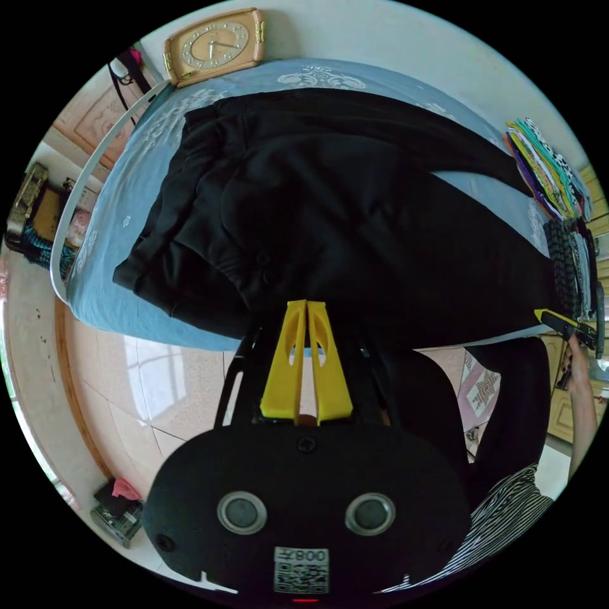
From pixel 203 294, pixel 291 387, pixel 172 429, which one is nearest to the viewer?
pixel 291 387

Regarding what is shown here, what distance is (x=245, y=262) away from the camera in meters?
0.17

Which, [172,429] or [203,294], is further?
[172,429]

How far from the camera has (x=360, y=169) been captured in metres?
0.18

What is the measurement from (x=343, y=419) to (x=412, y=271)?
0.626 ft

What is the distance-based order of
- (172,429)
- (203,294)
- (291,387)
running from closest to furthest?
(291,387) < (203,294) < (172,429)

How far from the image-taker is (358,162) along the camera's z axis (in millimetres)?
177

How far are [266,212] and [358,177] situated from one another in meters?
0.12

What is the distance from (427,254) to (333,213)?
5.07 inches

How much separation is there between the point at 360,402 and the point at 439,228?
9.89 inches

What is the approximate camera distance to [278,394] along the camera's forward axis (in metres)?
0.07

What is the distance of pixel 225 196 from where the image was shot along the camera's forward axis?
170mm

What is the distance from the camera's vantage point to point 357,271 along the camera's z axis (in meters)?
0.18

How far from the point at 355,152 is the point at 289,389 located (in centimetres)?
26.9

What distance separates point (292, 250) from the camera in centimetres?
18.2

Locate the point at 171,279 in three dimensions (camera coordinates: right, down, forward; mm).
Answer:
(-154, -35, 165)

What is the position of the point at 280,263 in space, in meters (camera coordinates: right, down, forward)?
(-0.028, -0.048, 0.180)

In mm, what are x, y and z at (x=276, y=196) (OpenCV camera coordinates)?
(-35, -128, 175)

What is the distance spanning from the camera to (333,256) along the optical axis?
0.18m

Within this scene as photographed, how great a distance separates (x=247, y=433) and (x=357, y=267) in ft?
0.57

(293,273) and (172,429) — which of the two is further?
(172,429)

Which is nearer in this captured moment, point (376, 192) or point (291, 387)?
point (291, 387)

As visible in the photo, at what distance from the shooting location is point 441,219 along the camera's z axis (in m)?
0.18
